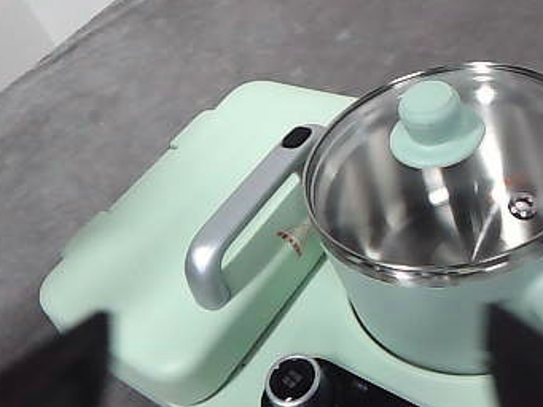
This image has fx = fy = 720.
farther from viewpoint the spot at x=529, y=347 vs the grey table near x=169, y=18: The grey table near x=169, y=18.
nearer to lens (the spot at x=332, y=390 / the spot at x=230, y=174): The spot at x=332, y=390.
sensor-to-spot at x=24, y=201 distance: 0.761 m.
the spot at x=56, y=70 distance from lens: 0.951 m.
deeper object, the spot at x=304, y=34 vs the spot at x=16, y=51: The spot at x=16, y=51.
estimated 3D distance, the spot at x=332, y=390 to the grey table near x=169, y=18: 0.668 m.
